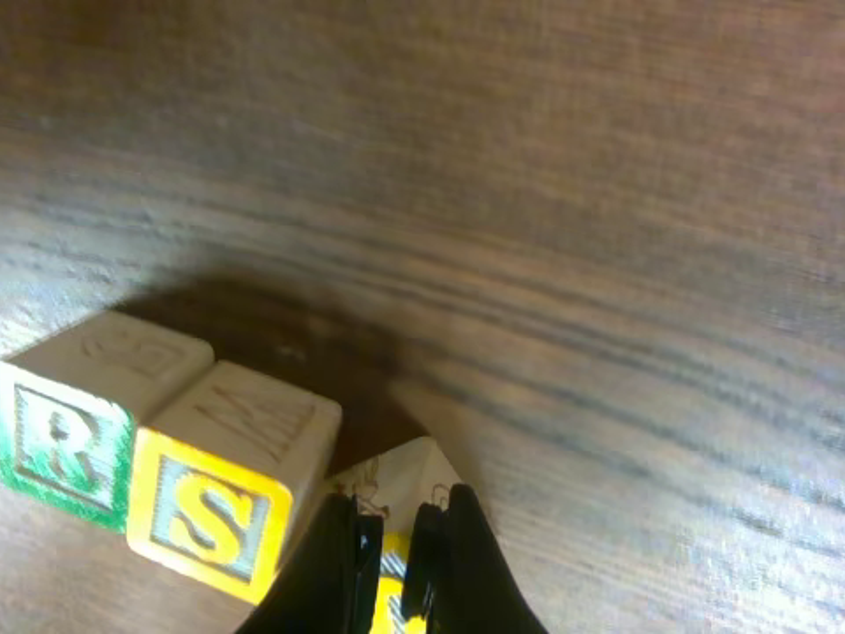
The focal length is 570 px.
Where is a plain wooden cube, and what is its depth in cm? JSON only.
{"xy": [97, 375], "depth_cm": 10.4}
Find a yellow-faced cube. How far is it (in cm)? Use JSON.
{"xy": [235, 446], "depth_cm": 10.0}
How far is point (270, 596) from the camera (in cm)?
6.2
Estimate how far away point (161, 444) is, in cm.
9.9
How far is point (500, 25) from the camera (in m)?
0.09
